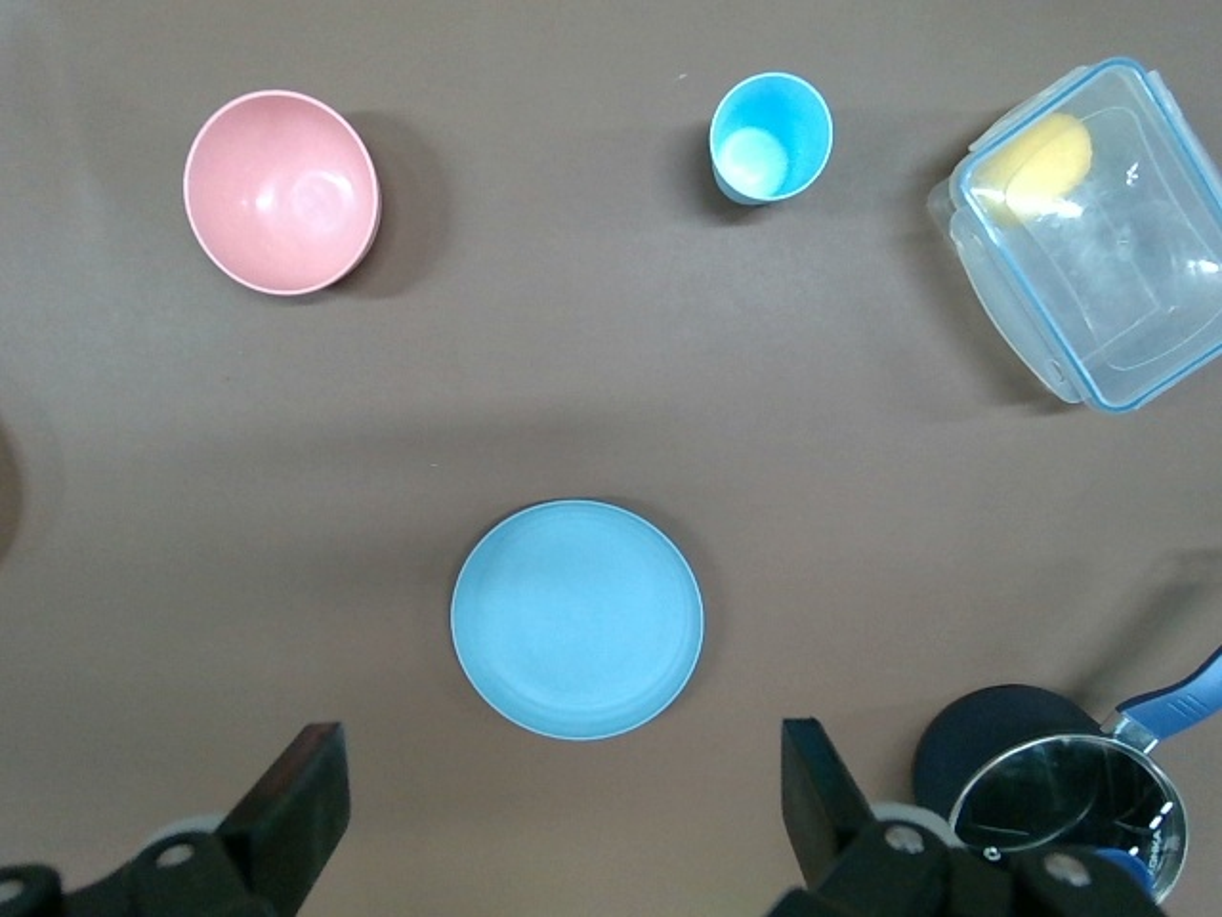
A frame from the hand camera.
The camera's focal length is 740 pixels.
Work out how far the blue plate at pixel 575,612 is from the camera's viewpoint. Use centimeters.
60.1 centimeters

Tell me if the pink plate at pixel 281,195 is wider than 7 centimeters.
yep

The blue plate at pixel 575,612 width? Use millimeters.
201 millimeters

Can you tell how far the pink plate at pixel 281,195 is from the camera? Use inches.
21.6 inches

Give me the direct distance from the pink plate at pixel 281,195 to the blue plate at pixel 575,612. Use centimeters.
39.1 centimeters

